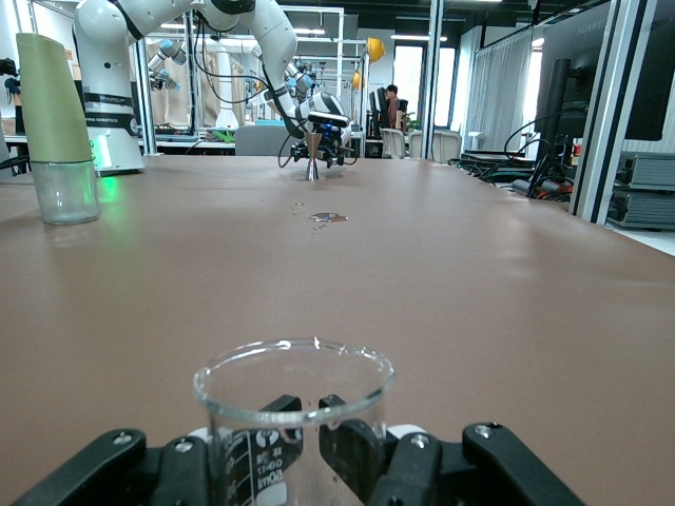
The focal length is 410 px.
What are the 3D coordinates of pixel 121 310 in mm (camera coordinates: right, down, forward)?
(-171, 44, 318)

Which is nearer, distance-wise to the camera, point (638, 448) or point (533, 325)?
point (638, 448)

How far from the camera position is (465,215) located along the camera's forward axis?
0.685 m

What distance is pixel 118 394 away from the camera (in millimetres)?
220

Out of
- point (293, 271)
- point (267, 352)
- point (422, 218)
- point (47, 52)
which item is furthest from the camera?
point (422, 218)

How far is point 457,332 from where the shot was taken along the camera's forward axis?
299 mm

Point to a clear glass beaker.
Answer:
(293, 401)

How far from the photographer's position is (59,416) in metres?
0.203

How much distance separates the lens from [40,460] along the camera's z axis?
177 millimetres

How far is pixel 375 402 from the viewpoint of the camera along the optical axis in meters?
0.113

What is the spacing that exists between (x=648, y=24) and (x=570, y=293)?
1.398 ft

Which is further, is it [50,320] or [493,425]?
[50,320]

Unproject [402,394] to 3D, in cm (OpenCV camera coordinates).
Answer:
(3.5, 7.8, 22.8)

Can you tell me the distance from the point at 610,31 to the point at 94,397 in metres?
0.726

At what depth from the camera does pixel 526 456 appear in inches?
3.62

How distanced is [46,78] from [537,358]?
0.622m

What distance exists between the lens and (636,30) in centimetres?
53.8

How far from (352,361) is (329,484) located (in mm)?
48
